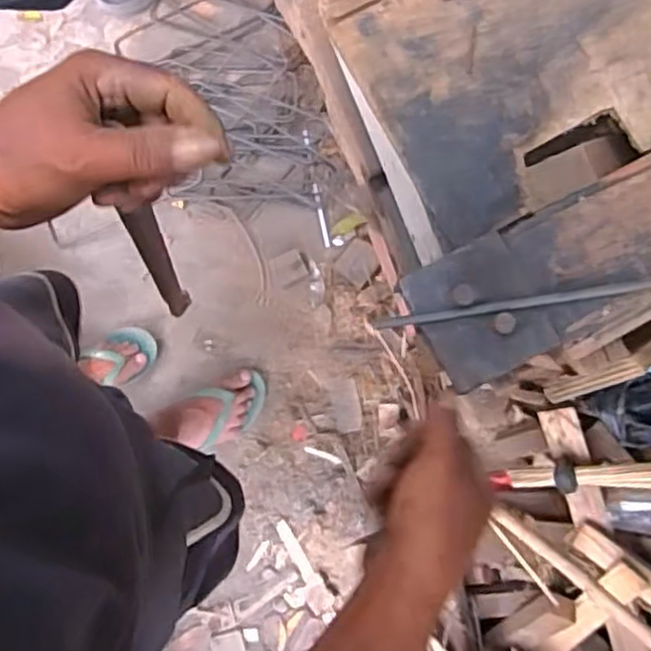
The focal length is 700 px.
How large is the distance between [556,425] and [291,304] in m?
0.546

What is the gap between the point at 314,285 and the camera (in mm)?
1355

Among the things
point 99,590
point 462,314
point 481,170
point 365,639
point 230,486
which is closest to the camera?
point 99,590

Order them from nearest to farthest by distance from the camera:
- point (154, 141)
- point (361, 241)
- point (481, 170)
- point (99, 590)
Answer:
point (154, 141)
point (99, 590)
point (481, 170)
point (361, 241)

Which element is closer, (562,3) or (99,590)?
(99,590)

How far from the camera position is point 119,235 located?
1388 millimetres

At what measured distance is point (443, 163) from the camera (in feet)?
1.996

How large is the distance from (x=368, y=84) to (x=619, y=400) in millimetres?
597

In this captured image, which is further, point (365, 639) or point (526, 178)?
point (526, 178)

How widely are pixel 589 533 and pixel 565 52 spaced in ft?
2.223

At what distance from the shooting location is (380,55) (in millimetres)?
608

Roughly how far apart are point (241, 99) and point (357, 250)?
1.268ft

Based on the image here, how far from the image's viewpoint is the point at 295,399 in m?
1.355

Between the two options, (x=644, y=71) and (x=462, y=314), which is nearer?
(x=462, y=314)

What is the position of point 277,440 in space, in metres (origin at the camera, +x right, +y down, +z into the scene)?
(-0.090, 0.197, 1.346)

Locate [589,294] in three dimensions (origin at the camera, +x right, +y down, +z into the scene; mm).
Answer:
(204, -29, 551)

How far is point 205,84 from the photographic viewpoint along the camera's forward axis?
4.498ft

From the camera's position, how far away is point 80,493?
1.210 feet

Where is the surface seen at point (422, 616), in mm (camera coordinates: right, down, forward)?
(53, 154, 422)

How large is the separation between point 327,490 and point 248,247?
465mm

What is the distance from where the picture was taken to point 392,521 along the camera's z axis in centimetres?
46.1

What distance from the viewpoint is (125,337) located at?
4.419 ft

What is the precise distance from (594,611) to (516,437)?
23.8 cm
